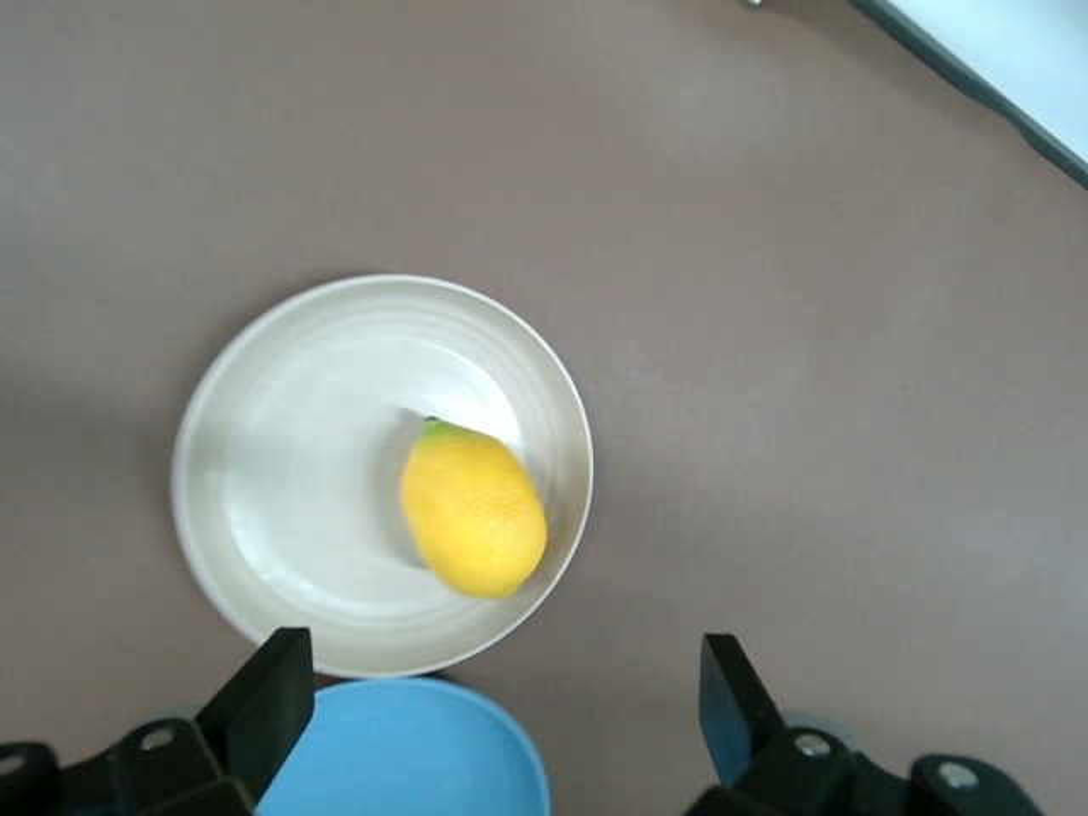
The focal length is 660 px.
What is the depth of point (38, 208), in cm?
27.4
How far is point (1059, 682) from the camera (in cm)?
54.6
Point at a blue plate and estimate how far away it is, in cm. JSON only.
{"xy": [407, 755], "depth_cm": 34.9}
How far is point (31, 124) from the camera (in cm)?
27.0
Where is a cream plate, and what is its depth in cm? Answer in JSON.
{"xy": [288, 510], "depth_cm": 31.6}
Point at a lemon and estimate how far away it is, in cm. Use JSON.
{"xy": [471, 510], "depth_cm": 29.1}
